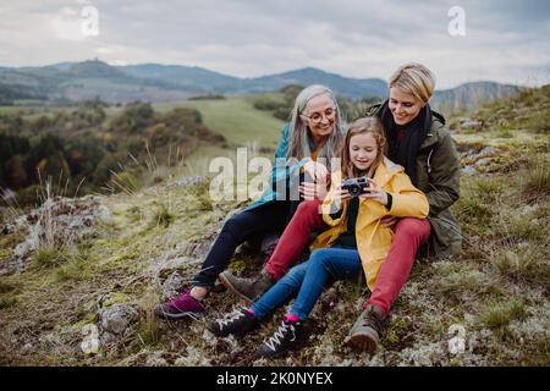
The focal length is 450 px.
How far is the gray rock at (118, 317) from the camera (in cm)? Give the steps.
Endpoints: (99, 315), (137, 315)
Real size ≈ 29.9 cm
Size in the image = 137 - 99 = 38 px
Distance = focal length * real size / size in the image = 450 * 29.9 / 38 = 354.1 cm
